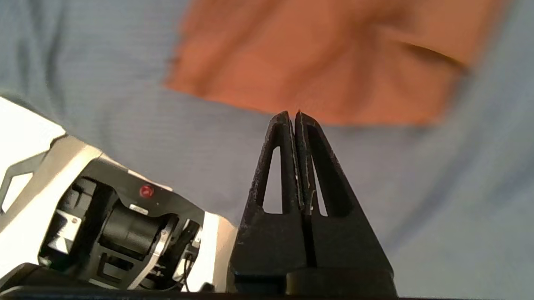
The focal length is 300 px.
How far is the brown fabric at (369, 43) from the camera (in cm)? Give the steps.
True size: about 23.0 cm
Edges: (180, 43), (482, 43)
Apparent size = 482 - 180 = 302 px
Distance from the camera = focal length * true size / apparent size = 300 * 23.0 / 302 = 22.8 cm
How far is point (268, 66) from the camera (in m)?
0.236
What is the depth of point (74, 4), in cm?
26.6
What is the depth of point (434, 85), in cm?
23.1
